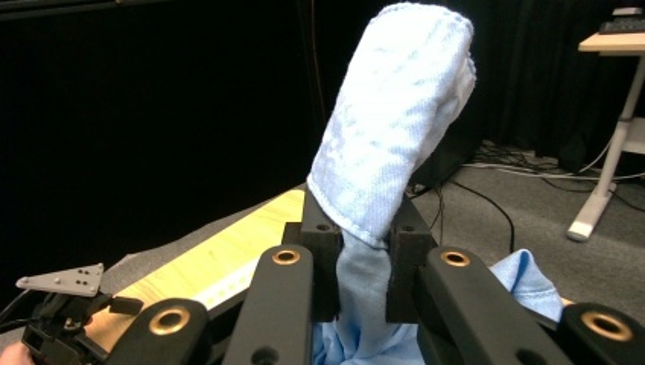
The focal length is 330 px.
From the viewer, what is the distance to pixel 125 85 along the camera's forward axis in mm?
1137

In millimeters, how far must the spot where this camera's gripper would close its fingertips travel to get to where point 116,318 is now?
519

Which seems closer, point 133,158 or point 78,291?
point 78,291

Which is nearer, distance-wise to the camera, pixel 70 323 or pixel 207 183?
pixel 70 323

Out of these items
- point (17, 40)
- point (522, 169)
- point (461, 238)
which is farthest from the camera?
point (522, 169)

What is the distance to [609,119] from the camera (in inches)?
59.83

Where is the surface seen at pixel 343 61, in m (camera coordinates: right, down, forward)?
(0.101, -0.574, 1.571)

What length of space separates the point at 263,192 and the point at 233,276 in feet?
4.22

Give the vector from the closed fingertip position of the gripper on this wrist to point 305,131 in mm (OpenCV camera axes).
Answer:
(-96, -269, 1600)

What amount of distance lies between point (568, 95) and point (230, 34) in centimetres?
160.9

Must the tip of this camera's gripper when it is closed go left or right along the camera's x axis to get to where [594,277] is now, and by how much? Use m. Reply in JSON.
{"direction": "right", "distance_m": 0.944}

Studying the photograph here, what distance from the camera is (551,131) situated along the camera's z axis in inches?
69.69

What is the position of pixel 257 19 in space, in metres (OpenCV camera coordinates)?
(-0.264, -0.676, 1.361)

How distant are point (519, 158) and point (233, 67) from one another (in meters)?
1.62

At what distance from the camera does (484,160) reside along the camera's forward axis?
1.92 m

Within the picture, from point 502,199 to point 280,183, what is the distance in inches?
43.48

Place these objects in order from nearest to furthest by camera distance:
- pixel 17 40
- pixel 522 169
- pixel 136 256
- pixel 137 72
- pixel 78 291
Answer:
pixel 78 291, pixel 17 40, pixel 137 72, pixel 136 256, pixel 522 169

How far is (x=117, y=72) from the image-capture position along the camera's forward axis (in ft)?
3.64

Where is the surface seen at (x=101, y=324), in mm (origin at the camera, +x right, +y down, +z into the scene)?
(-317, 205, 471)

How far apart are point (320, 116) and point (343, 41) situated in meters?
0.36

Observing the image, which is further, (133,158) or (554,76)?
(554,76)

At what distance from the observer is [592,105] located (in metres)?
1.54

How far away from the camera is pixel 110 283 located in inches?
56.01

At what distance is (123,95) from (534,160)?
2.02 meters

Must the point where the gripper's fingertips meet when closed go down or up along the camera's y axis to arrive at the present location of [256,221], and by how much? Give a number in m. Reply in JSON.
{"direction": "down", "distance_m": 0.070}

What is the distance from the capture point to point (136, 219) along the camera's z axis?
51.20 inches

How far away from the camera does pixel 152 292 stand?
521mm
